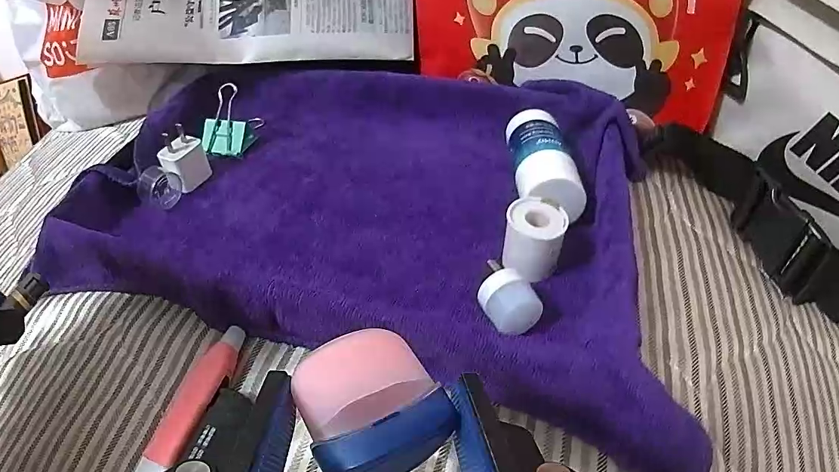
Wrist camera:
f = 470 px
[request] Width across the white cap near (508, 300), please. Measure in centimeters.
[reply] About 2.2 centimetres.
[request] How much distance lies between the white roll near (537, 225) and the teal binder clip near (222, 136), point to point, in centimeters?
[reply] About 23.1 centimetres.
[request] Which is at a greater distance from the camera, the white roll near (537, 225) or the teal binder clip?
[reply] The teal binder clip.
